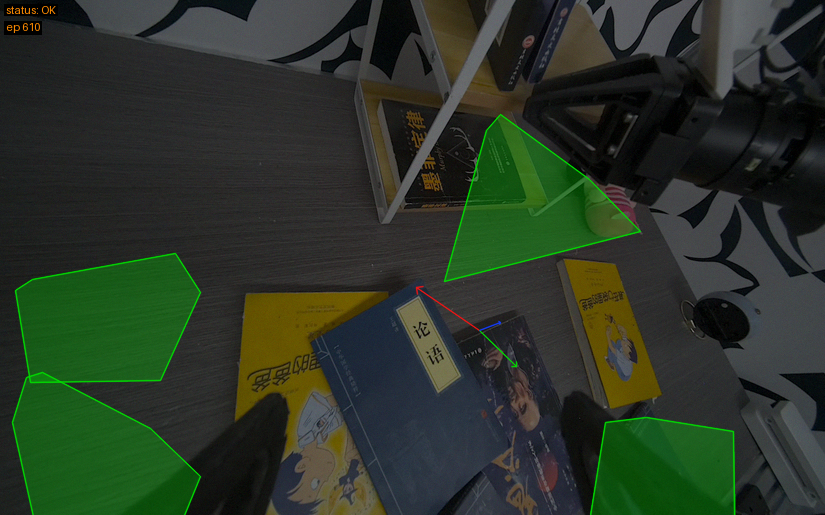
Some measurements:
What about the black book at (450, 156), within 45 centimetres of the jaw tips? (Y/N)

Y.

